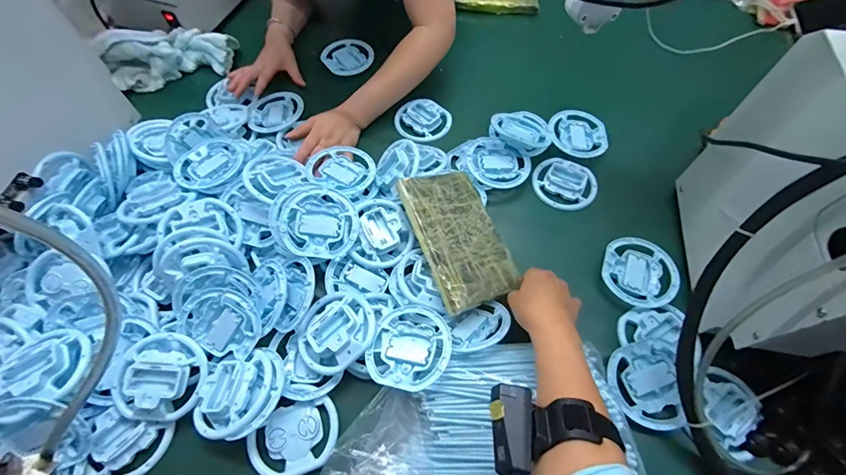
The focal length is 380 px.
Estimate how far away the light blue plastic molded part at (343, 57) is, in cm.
78.0
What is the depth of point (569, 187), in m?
0.62
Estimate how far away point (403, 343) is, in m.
0.46
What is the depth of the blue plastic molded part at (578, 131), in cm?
67.4
